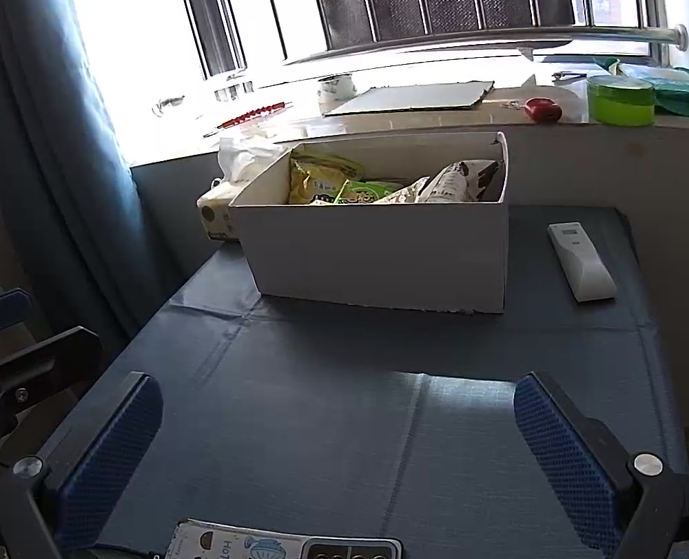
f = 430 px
does the white remote at 581,261 sit further than 30 in away from the lens
(yes/no)
no
Give the depth of the white cardboard box at 377,254 relative to the camera. Give it in inches.
15.5 in
Which one's further back, pixel 504,347 or pixel 211,112?
pixel 211,112
